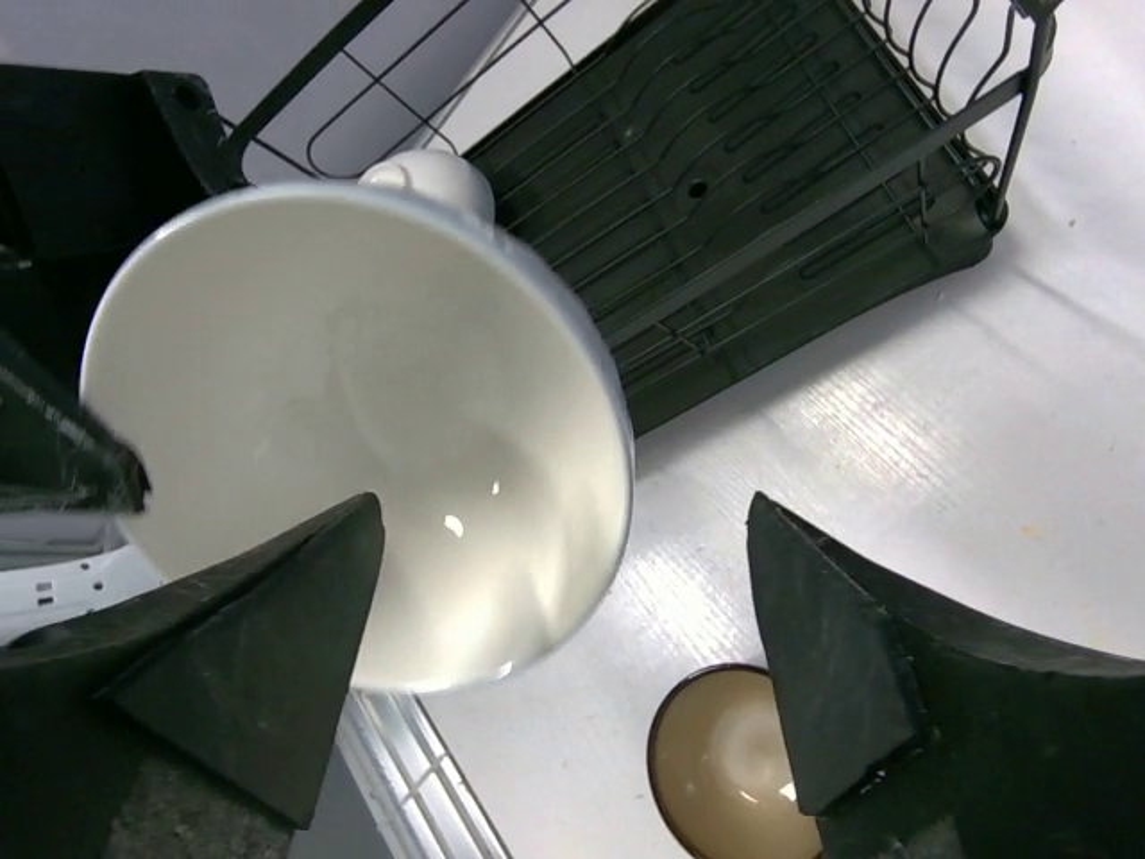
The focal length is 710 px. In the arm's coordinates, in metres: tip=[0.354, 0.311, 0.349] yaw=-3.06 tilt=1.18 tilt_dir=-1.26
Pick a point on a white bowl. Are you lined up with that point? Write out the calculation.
White bowl: at (358, 430)
Spot straight below the gripper: (570, 514)
Error right in the picture ≈ -0.048 m
Error up in the picture ≈ 0.021 m
Picture right, in the arm's axes = (cos(yaw), sin(yaw)) = (cos(-3.06), sin(-3.06)) = (-0.997, -0.082)
Picture up, in the arm's axes = (-sin(yaw), cos(yaw)) = (0.082, -0.997)
Move = error right · picture right + error up · picture up = -0.048 · (-0.997, -0.082) + 0.021 · (0.082, -0.997) = (0.050, -0.017) m
New position = tip + move = (0.354, 0.311) + (0.050, -0.017) = (0.404, 0.294) m
Length of the move = √(0.050² + (-0.017)²) = 0.053 m
Lined up (within 0.02 m)? 0.053 ≥ 0.02, so no
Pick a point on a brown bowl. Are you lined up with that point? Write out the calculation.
Brown bowl: at (716, 784)
Spot straight below the gripper: (570, 514)
Error right in the picture ≈ -0.077 m (measured in the arm's xy plane; from this camera angle, the point appears right of the landing spot)
Error up in the picture ≈ -0.125 m
Picture right, in the arm's axes = (cos(yaw), sin(yaw)) = (cos(-3.06), sin(-3.06)) = (-0.997, -0.082)
Picture up, in the arm's axes = (-sin(yaw), cos(yaw)) = (0.082, -0.997)
Move = error right · picture right + error up · picture up = -0.077 · (-0.997, -0.082) + (-0.125) · (0.082, -0.997) = (0.067, 0.131) m
New position = tip + move = (0.354, 0.311) + (0.067, 0.131) = (0.421, 0.442) m
Length of the move = √(0.067² + 0.131²) = 0.147 m
Lined up (within 0.02 m)? 0.147 ≥ 0.02, so no
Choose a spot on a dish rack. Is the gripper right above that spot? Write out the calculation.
Dish rack: at (788, 179)
Spot straight below the gripper: (570, 514)
Error right in the picture ≈ -0.007 m (measured in the arm's xy plane; from this camera angle, the point appears right of the landing spot)
Error up in the picture ≈ 0.258 m
Picture right, in the arm's axes = (cos(yaw), sin(yaw)) = (cos(-3.06), sin(-3.06)) = (-0.997, -0.082)
Picture up, in the arm's axes = (-sin(yaw), cos(yaw)) = (0.082, -0.997)
Move = error right · picture right + error up · picture up = -0.007 · (-0.997, -0.082) + 0.258 · (0.082, -0.997) = (0.028, -0.257) m
New position = tip + move = (0.354, 0.311) + (0.028, -0.257) = (0.382, 0.054) m
Length of the move = √(0.028² + (-0.257)²) = 0.259 m
Lined up (within 0.02 m)? 0.259 ≥ 0.02, so no
